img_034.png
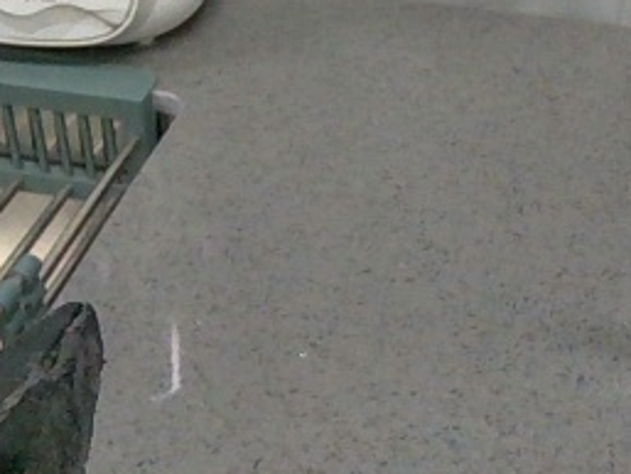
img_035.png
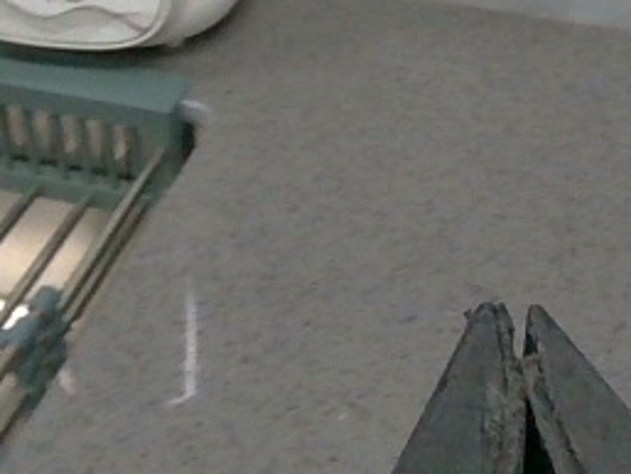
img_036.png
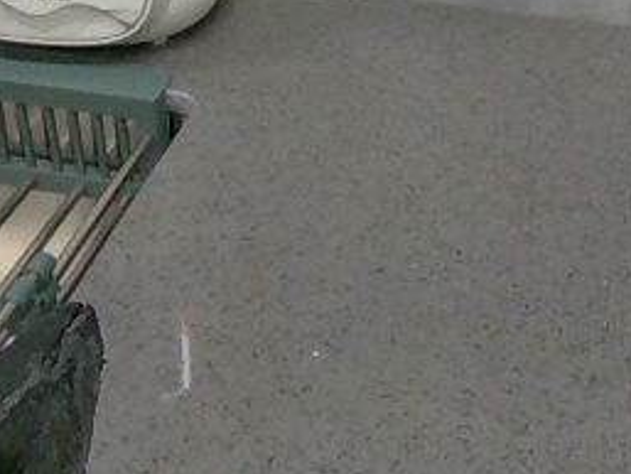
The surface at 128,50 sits 67.6 centimetres from the camera.
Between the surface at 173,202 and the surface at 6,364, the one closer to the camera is the surface at 6,364.
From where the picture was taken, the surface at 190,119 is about 61.1 centimetres away.
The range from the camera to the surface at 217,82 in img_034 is 64.7 centimetres.
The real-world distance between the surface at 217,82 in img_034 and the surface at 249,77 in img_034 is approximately 2.1 centimetres.
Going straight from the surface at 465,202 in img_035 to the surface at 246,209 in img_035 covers 11.6 centimetres.
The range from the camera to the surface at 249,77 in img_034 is 65.0 centimetres.
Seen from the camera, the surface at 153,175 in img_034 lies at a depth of 56.1 centimetres.
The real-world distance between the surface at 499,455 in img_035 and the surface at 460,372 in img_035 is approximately 1.1 centimetres.
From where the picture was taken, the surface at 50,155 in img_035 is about 64.6 centimetres away.
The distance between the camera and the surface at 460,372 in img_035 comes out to 8.6 centimetres.
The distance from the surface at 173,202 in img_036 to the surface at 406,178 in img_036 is 13.1 centimetres.
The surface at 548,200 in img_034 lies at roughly 54.2 centimetres from the camera.
